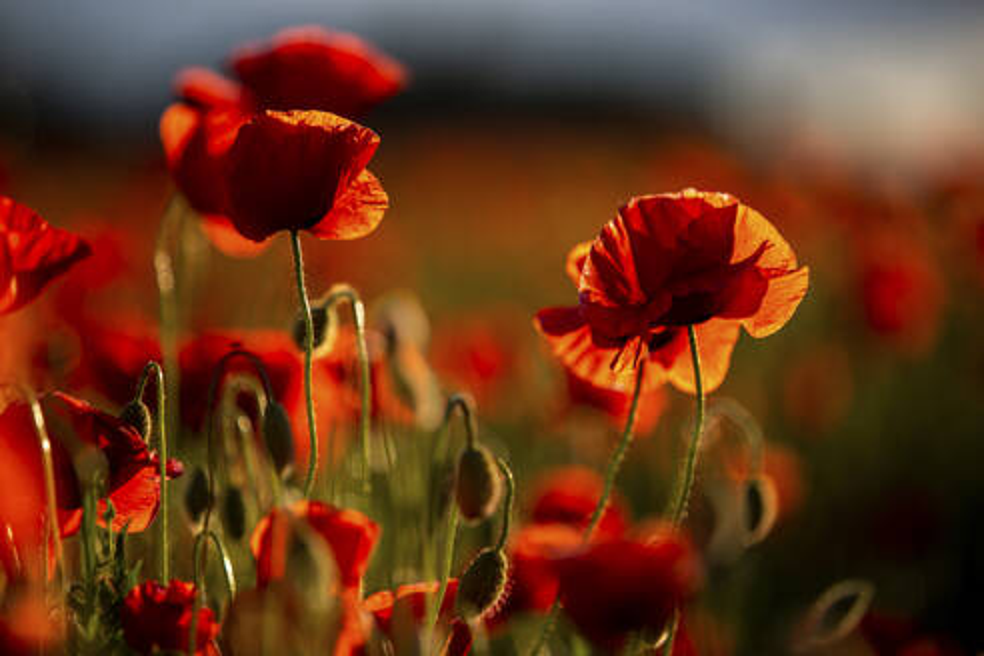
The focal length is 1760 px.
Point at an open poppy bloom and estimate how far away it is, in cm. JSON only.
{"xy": [675, 291], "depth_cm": 43.7}
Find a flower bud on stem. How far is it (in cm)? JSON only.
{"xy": [161, 455], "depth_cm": 43.0}
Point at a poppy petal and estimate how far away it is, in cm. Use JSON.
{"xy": [295, 171], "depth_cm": 43.6}
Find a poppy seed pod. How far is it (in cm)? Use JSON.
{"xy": [477, 485], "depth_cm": 45.0}
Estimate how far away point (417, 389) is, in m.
0.58
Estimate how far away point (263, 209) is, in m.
0.44
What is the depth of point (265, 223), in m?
0.44
